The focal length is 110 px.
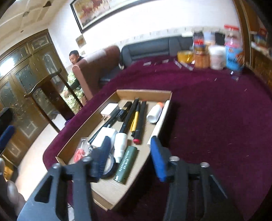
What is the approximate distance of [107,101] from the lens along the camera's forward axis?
34.7 centimetres

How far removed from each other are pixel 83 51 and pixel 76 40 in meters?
0.393

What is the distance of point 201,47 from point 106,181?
1.924 ft

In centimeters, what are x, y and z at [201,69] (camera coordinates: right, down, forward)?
(31.4, -19.3, 40.4)

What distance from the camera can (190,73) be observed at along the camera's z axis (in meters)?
0.400

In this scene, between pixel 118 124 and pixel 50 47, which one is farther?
pixel 50 47

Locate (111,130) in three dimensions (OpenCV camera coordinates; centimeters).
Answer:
(-5.7, 4.6, 23.8)

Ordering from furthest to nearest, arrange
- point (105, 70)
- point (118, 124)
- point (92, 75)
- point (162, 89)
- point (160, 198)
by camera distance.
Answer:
point (105, 70) > point (92, 75) > point (162, 89) > point (118, 124) > point (160, 198)

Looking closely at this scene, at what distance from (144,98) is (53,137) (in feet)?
7.143

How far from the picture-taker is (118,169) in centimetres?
17.4

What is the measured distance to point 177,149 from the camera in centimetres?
18.7

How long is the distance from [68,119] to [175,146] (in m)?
0.934

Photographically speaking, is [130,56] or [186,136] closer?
[186,136]

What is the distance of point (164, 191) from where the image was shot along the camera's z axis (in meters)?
0.133

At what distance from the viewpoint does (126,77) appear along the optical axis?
22.01 inches

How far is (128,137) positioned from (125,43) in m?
1.923

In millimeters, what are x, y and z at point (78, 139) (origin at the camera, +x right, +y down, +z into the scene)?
(-162, 81, 260)

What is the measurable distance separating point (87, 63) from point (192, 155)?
1470 millimetres

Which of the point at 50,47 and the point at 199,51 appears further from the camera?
the point at 50,47

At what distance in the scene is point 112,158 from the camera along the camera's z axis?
191mm

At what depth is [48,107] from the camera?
86.88 inches

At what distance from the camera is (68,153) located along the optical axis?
0.229 m

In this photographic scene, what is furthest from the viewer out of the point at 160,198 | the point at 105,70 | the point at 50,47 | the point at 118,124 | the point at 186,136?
the point at 50,47
